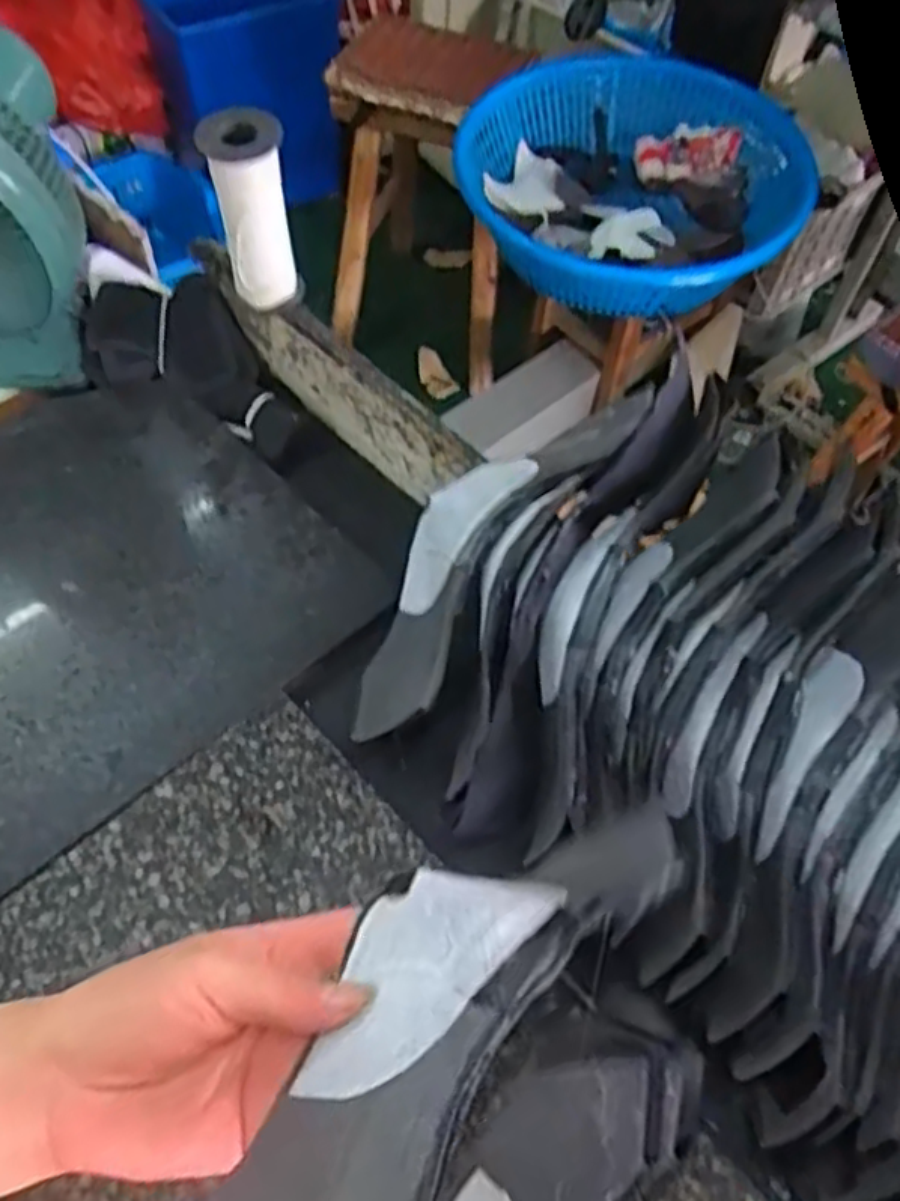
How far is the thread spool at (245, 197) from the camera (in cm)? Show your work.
Edges: (231, 108), (284, 304)
Actual span ≈ 15.5 cm
Apparent span = √((284 - 231)² + (304 - 108)²) = 203 px
Focal length ≈ 890 px
Distance = focal length · actual span / apparent span = 890 · 15.5 / 203 = 68.0 cm
